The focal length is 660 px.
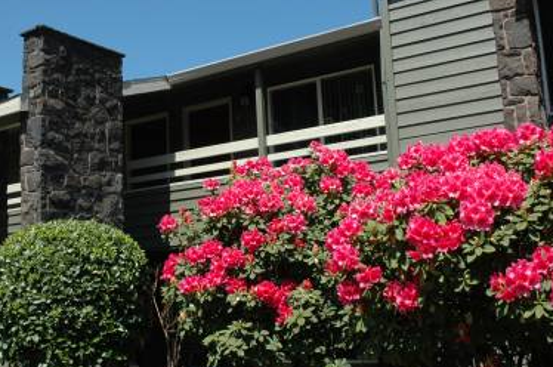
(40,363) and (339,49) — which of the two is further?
(339,49)

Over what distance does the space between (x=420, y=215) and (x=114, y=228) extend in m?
5.71

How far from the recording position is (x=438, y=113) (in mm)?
8352

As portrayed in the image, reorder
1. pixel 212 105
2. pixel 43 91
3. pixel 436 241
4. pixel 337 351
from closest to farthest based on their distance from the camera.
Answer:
pixel 436 241 < pixel 337 351 < pixel 43 91 < pixel 212 105

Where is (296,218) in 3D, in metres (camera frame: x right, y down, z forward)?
(0.21, 0.36, 6.97)

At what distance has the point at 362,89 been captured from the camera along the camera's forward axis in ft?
36.6

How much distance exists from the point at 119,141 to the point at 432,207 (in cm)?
690

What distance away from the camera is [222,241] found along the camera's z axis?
755 cm

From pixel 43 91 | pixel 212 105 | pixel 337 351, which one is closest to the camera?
pixel 337 351

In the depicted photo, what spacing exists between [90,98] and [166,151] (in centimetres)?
335

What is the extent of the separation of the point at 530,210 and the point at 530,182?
46 centimetres

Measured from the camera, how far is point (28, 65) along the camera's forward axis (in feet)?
30.6

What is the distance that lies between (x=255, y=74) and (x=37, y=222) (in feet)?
13.3

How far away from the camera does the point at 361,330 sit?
525cm

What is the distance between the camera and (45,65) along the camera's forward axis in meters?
9.23

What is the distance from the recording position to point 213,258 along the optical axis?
23.5 feet

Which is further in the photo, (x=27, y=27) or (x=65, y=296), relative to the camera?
(x=27, y=27)

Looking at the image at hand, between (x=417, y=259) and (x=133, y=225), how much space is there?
305 inches

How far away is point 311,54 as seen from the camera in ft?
32.9

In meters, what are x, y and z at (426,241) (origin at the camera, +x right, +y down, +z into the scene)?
(0.97, 0.38, 4.31)

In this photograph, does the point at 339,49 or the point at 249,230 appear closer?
the point at 249,230

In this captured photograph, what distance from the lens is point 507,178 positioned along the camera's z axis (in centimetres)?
443

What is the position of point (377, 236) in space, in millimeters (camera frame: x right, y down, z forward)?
(718, 373, 4740)
